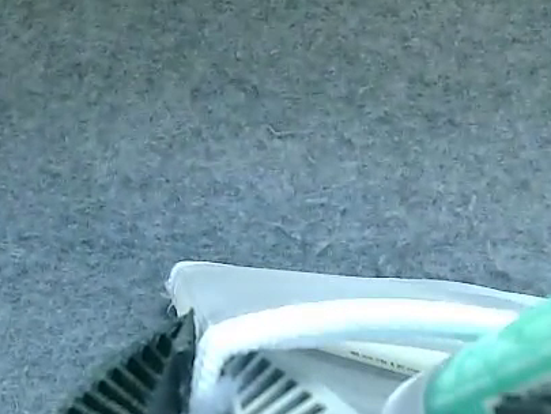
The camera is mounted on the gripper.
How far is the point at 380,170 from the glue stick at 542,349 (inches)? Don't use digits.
Ten inches
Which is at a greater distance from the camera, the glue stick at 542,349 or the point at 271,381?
The point at 271,381
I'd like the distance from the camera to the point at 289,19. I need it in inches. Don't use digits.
Fourteen inches
